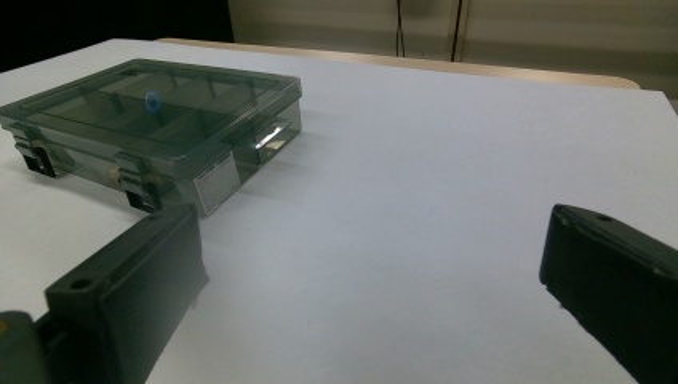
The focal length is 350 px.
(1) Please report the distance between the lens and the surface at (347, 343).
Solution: It's about 14.9 centimeters away.
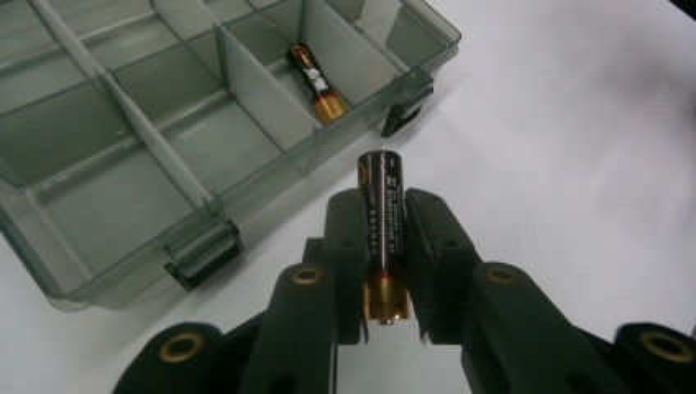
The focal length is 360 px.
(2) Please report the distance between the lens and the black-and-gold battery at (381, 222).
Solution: It's about 9.0 centimeters away.
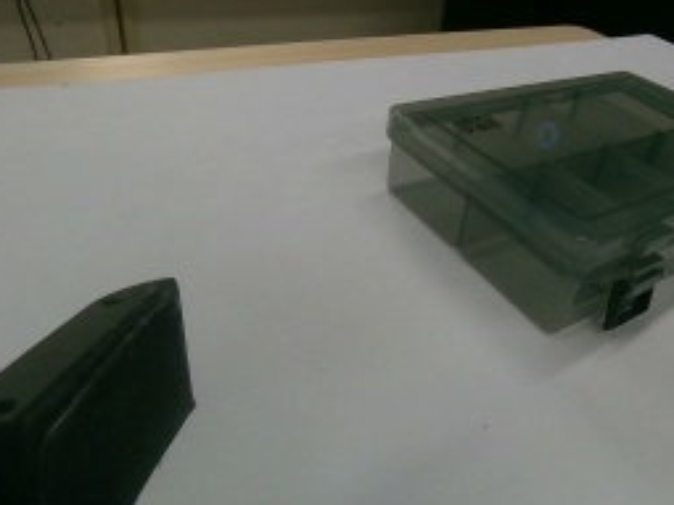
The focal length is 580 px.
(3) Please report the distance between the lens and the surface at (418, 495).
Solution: It's about 17.4 centimeters away.
